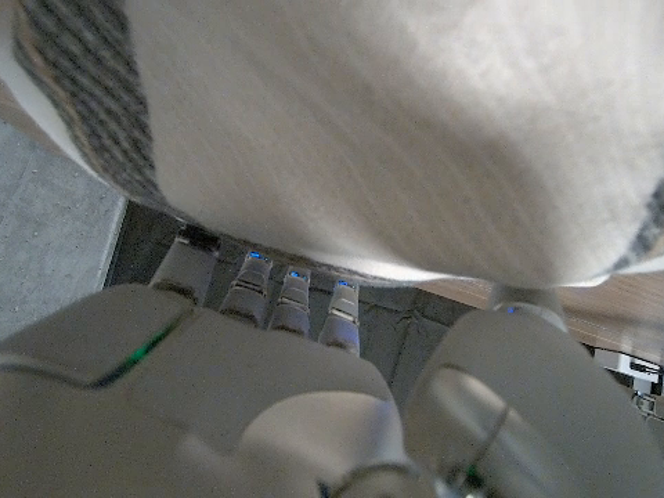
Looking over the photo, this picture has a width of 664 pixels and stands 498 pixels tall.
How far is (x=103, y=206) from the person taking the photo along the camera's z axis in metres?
0.689

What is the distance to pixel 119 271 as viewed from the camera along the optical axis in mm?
780

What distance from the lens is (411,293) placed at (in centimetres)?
85.7

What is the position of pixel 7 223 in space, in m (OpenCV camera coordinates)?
(-0.484, -0.035, 0.484)

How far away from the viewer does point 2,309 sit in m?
0.517

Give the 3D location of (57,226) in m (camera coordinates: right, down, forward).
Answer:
(-0.495, -0.037, 0.581)

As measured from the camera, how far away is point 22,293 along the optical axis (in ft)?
1.801

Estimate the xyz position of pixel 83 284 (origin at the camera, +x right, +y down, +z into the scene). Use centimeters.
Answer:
(-54.9, 7.3, 70.6)

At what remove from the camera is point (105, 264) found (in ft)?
2.505

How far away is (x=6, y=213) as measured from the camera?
477mm

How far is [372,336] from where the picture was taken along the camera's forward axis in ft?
2.789

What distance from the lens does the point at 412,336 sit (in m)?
0.863
